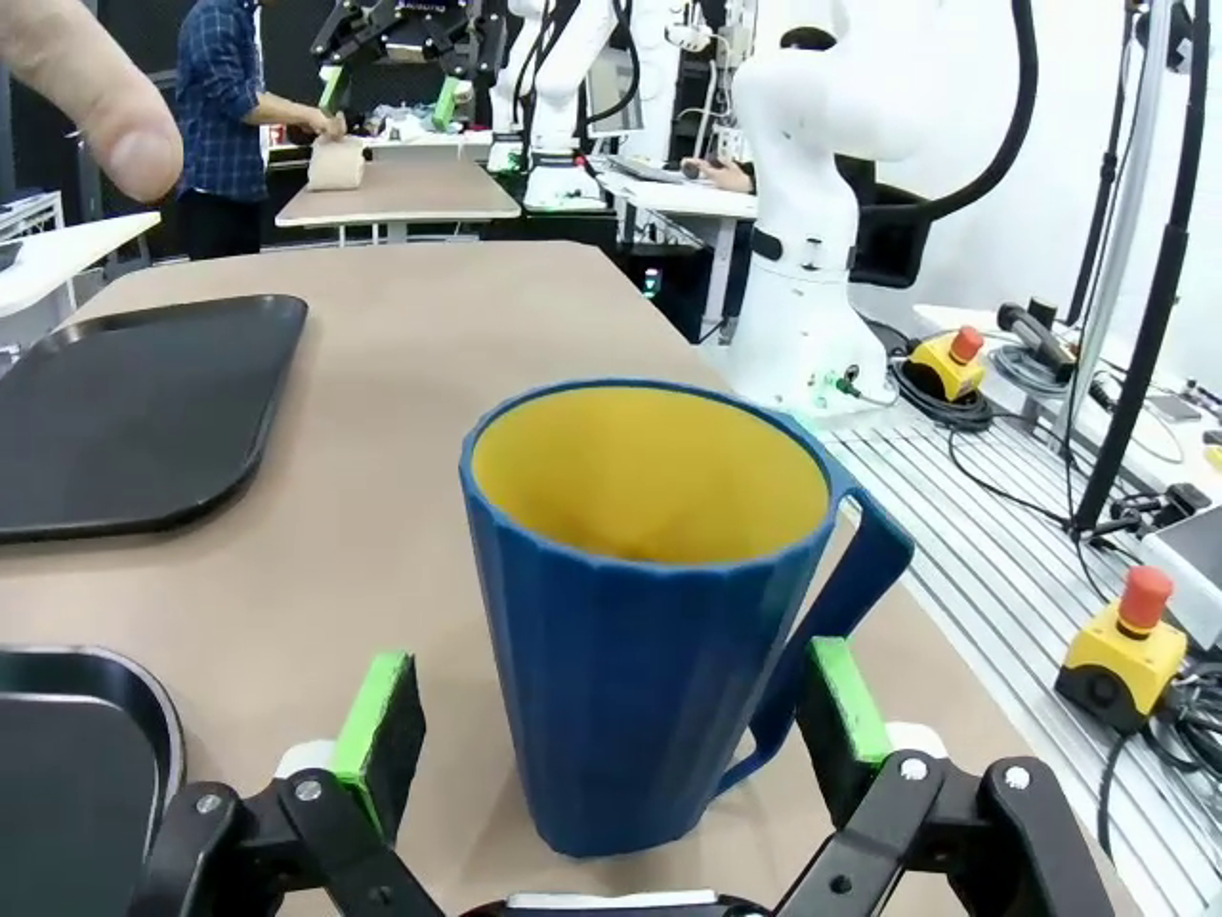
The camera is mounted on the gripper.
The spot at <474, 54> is nine inches above the table.
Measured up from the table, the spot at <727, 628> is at four inches.
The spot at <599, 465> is four inches above the table.
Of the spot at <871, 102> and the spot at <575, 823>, the spot at <871, 102> is higher.
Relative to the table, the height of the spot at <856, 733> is four inches.
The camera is seven inches above the table.
